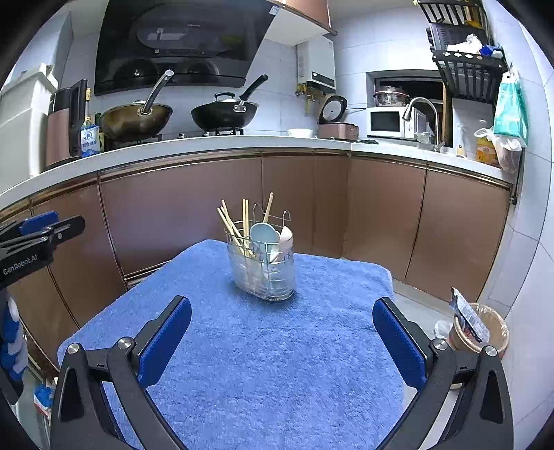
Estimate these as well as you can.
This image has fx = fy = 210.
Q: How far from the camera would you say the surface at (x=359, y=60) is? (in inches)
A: 49.6 in
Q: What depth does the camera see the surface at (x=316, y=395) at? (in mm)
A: 224 mm
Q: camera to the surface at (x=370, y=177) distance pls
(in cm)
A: 104.8 cm
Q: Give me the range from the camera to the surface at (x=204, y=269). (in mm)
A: 534 mm
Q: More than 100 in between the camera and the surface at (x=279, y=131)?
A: no
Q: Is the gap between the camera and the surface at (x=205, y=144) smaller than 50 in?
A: yes
